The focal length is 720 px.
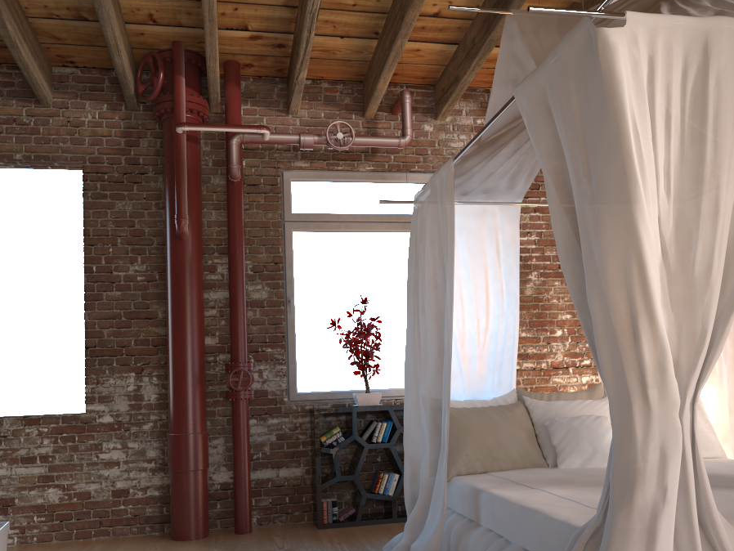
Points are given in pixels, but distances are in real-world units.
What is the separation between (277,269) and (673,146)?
363cm

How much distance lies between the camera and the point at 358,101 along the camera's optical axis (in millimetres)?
5801

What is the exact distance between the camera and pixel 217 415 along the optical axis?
523 cm

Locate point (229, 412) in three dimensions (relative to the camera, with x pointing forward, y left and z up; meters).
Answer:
(5.25, 1.01, -1.00)

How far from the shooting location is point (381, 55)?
5.12 meters

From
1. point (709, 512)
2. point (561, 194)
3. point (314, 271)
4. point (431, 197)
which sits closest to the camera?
point (709, 512)

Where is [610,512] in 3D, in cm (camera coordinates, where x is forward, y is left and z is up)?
(209, -73, -71)

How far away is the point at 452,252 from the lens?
3.58 meters

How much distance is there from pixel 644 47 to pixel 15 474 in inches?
185

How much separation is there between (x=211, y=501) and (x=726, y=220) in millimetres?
4094

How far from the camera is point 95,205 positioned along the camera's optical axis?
17.4 feet

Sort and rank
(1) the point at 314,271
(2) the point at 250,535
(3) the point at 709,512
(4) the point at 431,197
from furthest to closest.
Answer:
(1) the point at 314,271 → (2) the point at 250,535 → (4) the point at 431,197 → (3) the point at 709,512

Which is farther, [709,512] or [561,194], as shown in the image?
[561,194]

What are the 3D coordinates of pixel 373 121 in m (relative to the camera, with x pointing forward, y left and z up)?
(5.81, -0.05, 1.20)

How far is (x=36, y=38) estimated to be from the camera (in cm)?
499

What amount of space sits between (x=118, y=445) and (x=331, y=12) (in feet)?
10.8

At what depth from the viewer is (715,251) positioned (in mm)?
2164

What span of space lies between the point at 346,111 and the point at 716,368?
3.28 meters

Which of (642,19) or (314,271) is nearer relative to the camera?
(642,19)

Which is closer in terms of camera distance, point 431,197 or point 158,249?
point 431,197

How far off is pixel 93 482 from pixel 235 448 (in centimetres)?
103

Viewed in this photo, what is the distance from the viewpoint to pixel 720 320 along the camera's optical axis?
221cm

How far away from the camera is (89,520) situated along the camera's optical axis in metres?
4.96
